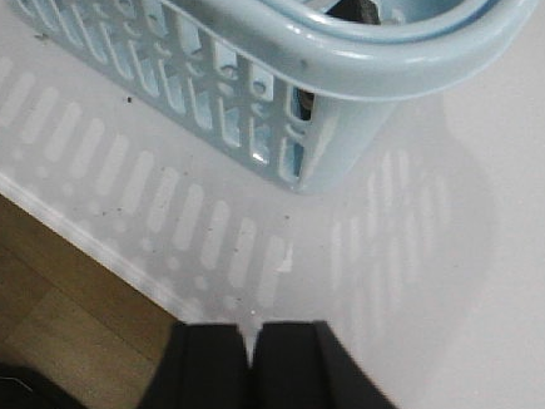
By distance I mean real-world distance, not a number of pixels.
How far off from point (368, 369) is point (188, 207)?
0.14 meters

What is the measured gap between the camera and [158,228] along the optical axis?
360 mm

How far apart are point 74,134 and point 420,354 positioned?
24.2cm

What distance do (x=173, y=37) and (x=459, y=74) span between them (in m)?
0.13

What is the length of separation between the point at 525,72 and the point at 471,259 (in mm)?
140

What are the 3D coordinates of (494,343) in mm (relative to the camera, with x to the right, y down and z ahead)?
(122, 76, 350)

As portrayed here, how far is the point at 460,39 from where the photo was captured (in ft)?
0.63

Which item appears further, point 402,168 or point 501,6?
point 402,168

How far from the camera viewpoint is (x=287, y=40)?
19.0 cm

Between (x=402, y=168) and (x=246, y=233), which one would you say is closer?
(x=246, y=233)

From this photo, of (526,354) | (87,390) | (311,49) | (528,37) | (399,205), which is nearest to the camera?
(311,49)

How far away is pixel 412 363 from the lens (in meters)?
0.34

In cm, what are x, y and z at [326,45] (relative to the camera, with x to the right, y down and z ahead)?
(1.6, -4.8, 18.8)

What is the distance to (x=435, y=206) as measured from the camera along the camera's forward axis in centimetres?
37.9

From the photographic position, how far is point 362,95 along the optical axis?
20.1 centimetres

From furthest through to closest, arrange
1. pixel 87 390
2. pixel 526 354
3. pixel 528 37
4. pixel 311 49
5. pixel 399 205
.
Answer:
pixel 87 390 → pixel 528 37 → pixel 399 205 → pixel 526 354 → pixel 311 49

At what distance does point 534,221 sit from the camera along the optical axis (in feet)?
1.25

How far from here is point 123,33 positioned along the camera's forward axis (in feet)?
1.00

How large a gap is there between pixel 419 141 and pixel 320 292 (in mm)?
119

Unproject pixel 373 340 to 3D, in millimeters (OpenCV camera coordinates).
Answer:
(56, 75, 346)

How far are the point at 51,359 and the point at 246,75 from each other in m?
0.98

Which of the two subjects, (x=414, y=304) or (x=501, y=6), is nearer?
(x=501, y=6)

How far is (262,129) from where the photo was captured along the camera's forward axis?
31.9cm
